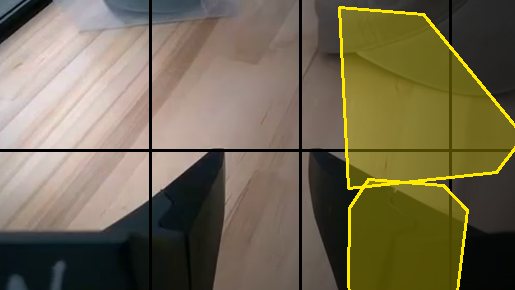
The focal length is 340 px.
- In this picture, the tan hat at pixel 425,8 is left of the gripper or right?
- Right.
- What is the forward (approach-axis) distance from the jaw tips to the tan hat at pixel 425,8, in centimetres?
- Approximately 21.5 cm.
